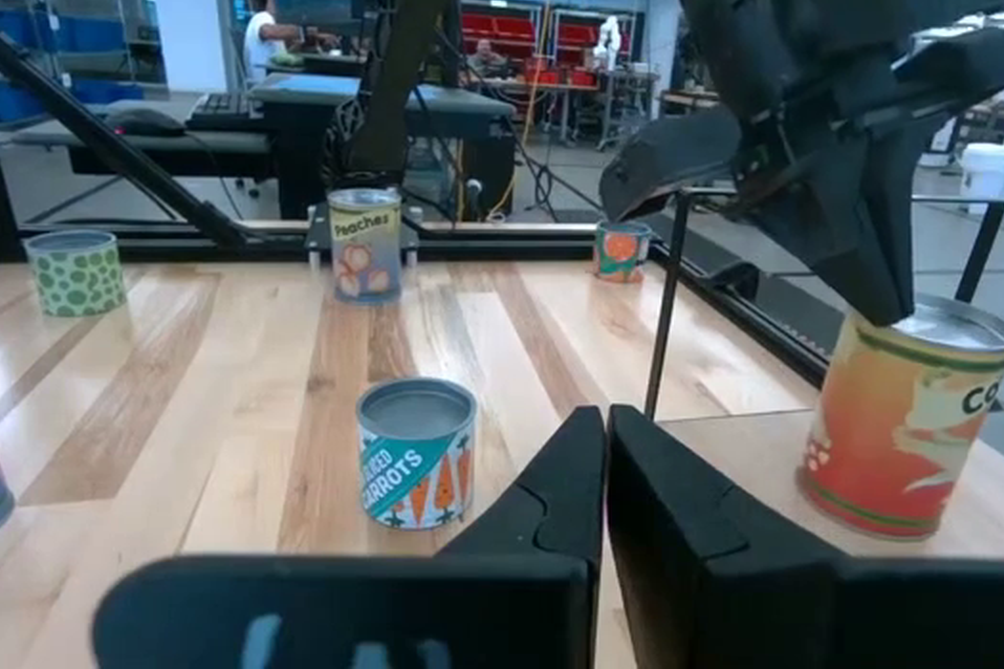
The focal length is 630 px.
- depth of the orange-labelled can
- The camera is 27.1cm from the orange-labelled can.
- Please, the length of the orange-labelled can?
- It comes to about 11.2cm.
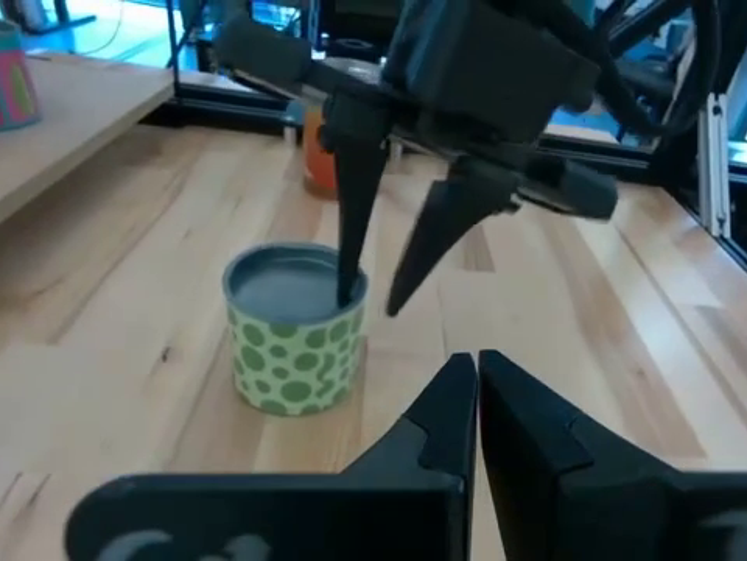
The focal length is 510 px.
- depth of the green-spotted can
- The camera is 20.9cm from the green-spotted can.
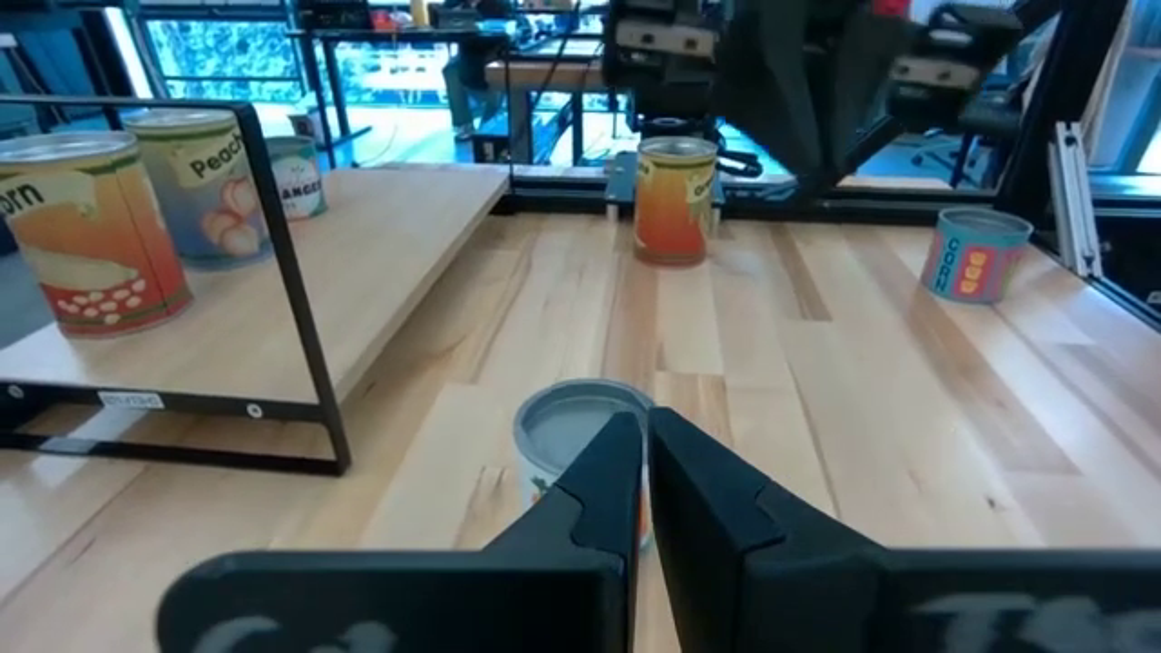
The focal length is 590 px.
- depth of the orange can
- The camera is 48.8cm from the orange can.
